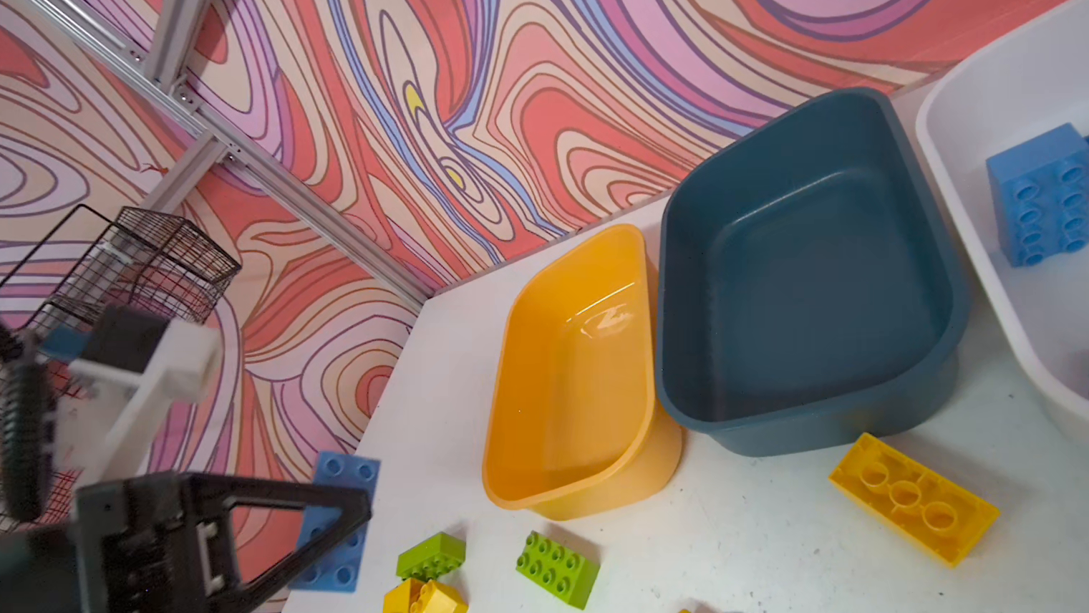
To look directly at the yellow lego located at [908, 498], should a person facing the camera head-on turn right or left?
(1) right (2) left
Answer: 2
Would turning the camera right swing it away from or toward the dark blue container located at [812, 291]?
(1) away from (2) toward
Answer: 2
Is the right half of the image free of the blue lego located at [1037, 175]?
(1) no (2) yes
Answer: 1
In a per-half count of items, which half's total, right or left, does the blue lego located at [1037, 175] add to?
(1) left (2) right
Answer: 2
